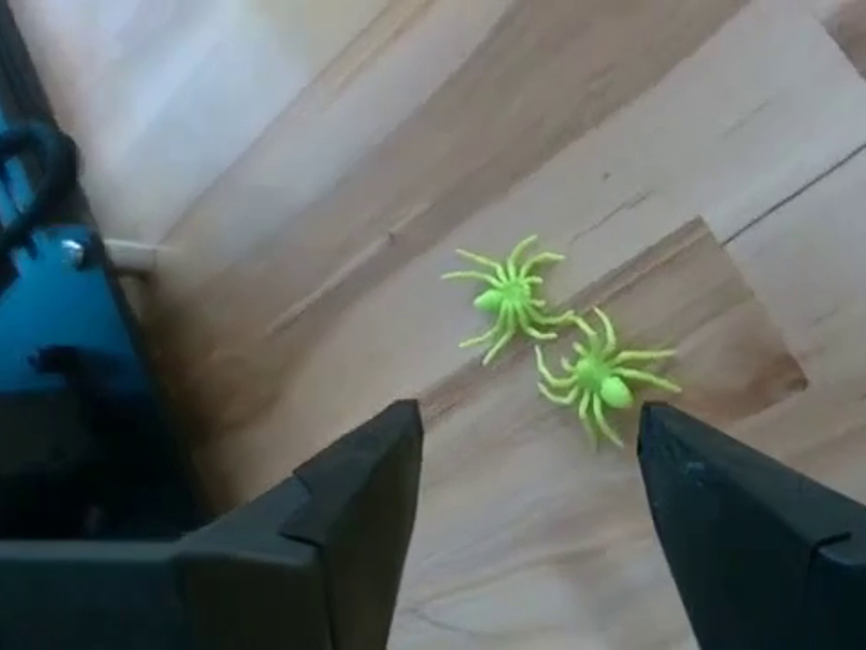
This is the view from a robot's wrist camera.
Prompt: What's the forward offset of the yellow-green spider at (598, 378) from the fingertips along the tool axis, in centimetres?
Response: 3.2 cm

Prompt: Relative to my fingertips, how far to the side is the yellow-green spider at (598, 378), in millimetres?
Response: 17 mm right

